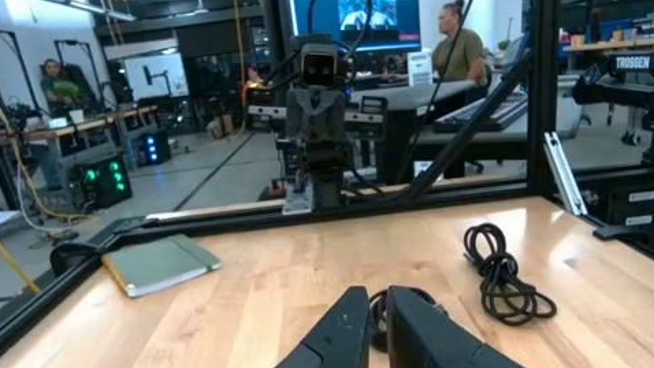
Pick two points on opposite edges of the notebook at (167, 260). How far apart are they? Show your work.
Real span ~ 13.2 cm
Edges: (114, 278), (203, 248)
Apparent span = sqrt((203 - 114)**2 + (278 - 248)**2) = 94 px
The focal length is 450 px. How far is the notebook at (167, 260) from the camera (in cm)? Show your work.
Distance from the camera = focal length * real span / apparent span = 450 * 13.2 / 94 = 63.2 cm
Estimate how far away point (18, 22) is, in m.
4.728
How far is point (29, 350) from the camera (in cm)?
47.2
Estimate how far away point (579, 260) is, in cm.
51.9
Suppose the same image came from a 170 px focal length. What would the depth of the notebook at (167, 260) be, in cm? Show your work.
Distance from the camera = focal length * real span / apparent span = 170 * 13.2 / 94 = 23.9 cm
